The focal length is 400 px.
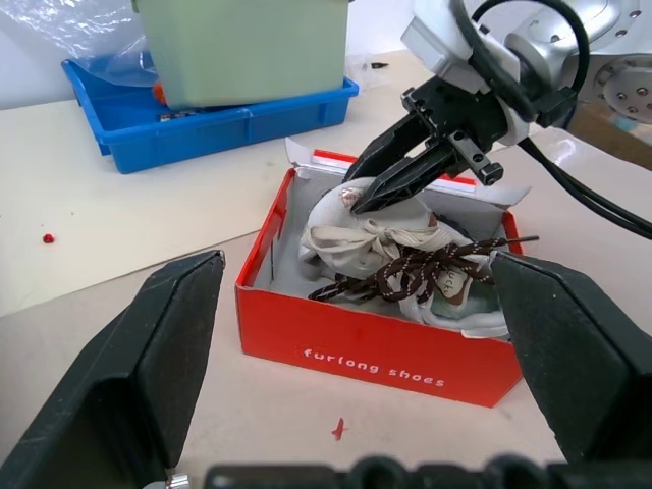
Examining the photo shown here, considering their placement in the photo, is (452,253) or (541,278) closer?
(541,278)

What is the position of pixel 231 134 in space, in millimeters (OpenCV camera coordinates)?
(-117, -139, 503)

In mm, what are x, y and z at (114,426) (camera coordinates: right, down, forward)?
(-32, 28, 60)

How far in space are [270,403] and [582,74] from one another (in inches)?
11.40

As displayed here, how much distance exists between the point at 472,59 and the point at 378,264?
14.6cm

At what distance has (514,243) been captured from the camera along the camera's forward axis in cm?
30.5

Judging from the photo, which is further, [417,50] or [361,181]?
[361,181]

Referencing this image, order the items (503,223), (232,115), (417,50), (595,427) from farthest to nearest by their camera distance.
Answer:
(232,115)
(503,223)
(417,50)
(595,427)

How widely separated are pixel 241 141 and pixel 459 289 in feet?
1.188

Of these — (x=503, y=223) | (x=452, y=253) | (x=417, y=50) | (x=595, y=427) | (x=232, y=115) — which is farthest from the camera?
(x=232, y=115)

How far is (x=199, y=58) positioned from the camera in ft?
1.457

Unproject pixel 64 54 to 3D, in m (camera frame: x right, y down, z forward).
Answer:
(-0.359, -0.263, 0.543)

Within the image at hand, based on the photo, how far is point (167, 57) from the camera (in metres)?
0.451

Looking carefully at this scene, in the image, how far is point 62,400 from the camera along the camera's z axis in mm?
56

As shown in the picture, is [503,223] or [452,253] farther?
[503,223]

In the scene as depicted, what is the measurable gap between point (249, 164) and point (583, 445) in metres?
0.475

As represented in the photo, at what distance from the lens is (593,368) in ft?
0.215

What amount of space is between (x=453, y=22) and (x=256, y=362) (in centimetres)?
25.4

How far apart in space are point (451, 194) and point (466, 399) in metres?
0.165

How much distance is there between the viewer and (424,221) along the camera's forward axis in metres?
0.285

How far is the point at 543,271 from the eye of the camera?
81 millimetres

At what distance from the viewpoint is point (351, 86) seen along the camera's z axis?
0.572 m

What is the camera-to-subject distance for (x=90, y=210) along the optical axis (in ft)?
1.368
